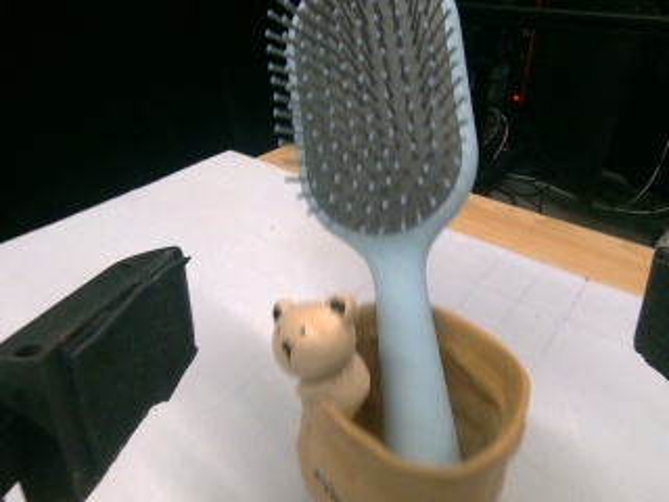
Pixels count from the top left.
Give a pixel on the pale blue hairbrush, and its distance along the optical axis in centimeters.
column 394, row 178, 16.6 centimeters
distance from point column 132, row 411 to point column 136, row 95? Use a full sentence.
Point column 132, row 411 and point column 136, row 95 are 118.3 centimeters apart.
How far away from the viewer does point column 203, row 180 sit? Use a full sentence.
The camera sees point column 203, row 180 at a depth of 47.2 centimeters.
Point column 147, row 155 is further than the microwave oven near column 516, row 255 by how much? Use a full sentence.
I'd need a view that shows the microwave oven, and this one doesn't.
